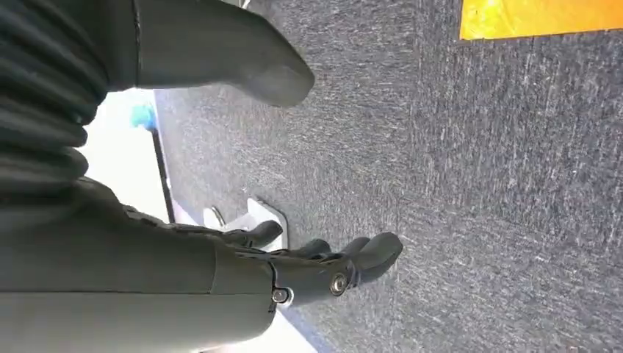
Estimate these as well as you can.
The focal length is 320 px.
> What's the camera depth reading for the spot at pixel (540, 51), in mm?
Roughly 488 mm.
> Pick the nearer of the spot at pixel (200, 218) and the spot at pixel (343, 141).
The spot at pixel (343, 141).
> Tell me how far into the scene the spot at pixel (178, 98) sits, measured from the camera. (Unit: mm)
Roughly 2183 mm.
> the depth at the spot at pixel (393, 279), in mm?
Roughly 869 mm.
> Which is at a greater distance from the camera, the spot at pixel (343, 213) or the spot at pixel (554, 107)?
The spot at pixel (343, 213).
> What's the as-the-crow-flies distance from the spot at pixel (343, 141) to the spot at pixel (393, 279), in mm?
Roughly 405 mm.
